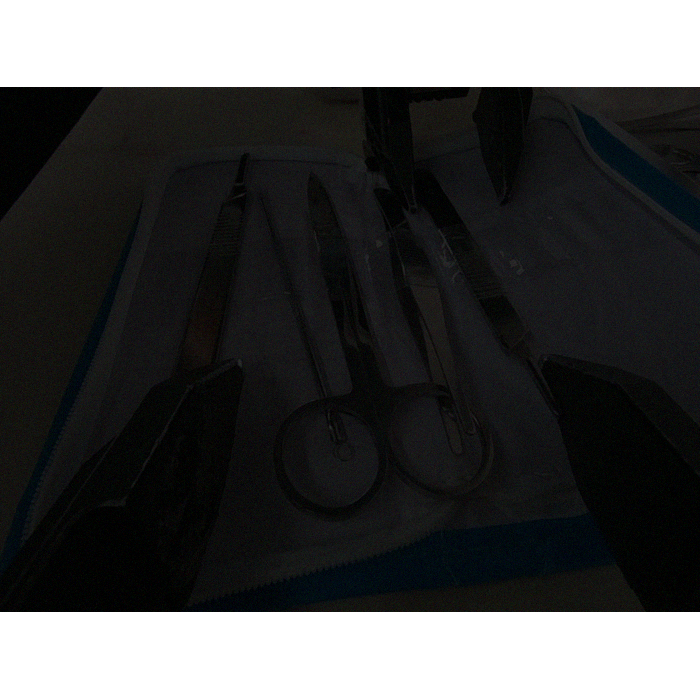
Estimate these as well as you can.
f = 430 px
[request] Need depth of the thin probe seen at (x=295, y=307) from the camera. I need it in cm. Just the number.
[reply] 12.4
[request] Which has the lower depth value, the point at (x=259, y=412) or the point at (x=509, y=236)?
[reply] point at (x=259, y=412)
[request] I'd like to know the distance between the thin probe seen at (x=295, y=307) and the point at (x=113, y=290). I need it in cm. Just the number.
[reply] 6.2
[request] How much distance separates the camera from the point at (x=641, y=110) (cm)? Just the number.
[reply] 20.7
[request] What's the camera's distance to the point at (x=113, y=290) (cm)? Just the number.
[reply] 13.8
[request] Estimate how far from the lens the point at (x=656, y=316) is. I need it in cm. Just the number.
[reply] 11.0
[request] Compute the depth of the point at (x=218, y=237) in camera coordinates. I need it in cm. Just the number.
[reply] 14.4
